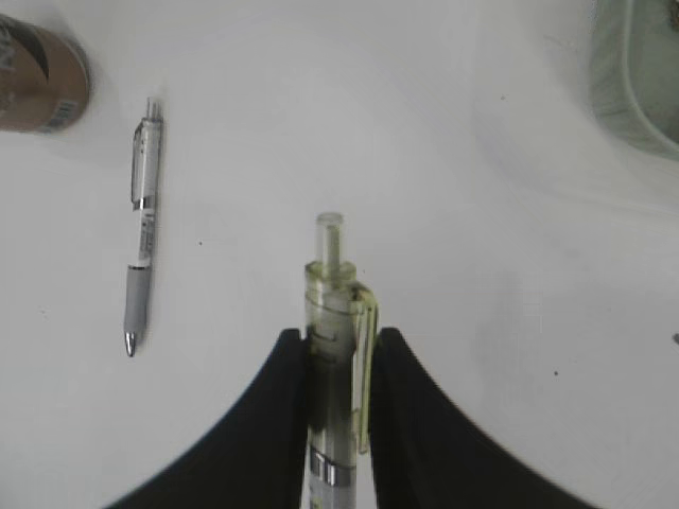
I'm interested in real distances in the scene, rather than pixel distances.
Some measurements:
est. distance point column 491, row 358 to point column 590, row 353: 4.8 centimeters
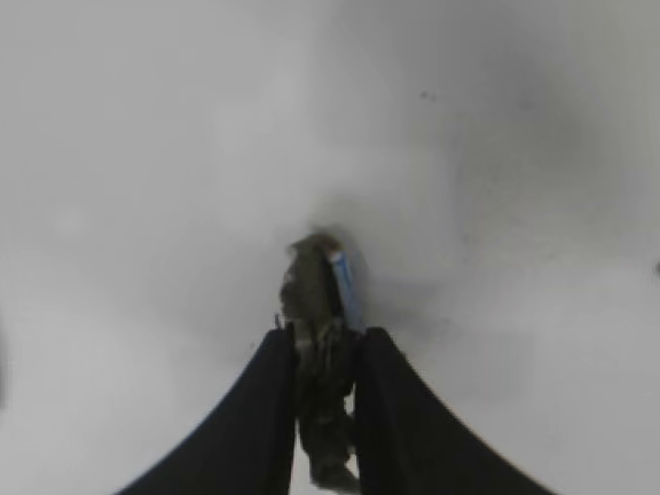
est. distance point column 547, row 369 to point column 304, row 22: 9.2 centimeters
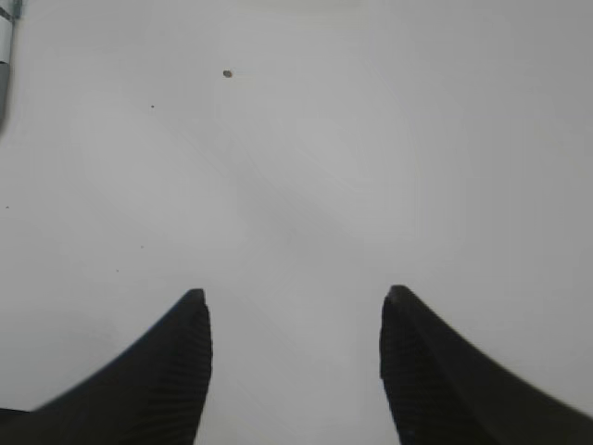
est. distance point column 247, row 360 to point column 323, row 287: 7.6 centimeters
